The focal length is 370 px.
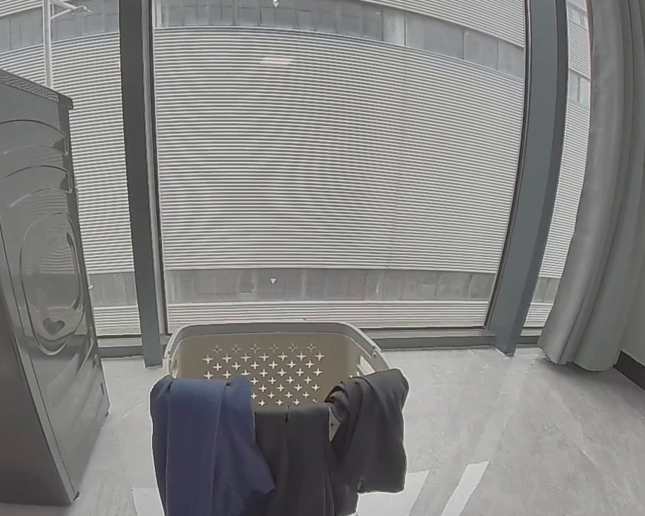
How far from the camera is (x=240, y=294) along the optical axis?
53.07 inches

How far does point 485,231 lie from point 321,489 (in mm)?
1384

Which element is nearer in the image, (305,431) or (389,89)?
(305,431)

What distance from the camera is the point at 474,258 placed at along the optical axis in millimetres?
1627

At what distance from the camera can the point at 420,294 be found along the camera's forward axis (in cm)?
159.0

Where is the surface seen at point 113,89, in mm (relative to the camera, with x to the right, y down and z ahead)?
(-616, -573, 1030)

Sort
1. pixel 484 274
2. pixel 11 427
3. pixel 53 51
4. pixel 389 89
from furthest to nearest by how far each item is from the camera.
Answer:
pixel 484 274, pixel 389 89, pixel 53 51, pixel 11 427

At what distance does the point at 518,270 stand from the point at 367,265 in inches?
26.49

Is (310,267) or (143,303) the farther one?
(310,267)

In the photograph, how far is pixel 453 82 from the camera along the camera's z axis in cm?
140.5

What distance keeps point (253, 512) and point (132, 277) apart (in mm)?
958

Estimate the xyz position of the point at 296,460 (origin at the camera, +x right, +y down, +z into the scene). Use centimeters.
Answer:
(-2.7, 30.5, 50.5)

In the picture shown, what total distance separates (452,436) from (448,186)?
0.940 meters

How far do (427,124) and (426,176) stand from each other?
190mm

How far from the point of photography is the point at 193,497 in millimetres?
420

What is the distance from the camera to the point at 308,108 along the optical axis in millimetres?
1269

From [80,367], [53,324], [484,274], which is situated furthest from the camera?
[484,274]

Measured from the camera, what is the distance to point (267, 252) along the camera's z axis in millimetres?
1343

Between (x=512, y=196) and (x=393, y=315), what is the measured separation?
73.9 cm

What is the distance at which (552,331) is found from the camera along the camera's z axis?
155.4 cm

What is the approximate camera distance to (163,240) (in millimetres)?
1214

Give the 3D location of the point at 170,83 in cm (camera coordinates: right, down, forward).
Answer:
(-45.4, -59.0, 110.8)

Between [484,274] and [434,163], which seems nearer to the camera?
[434,163]
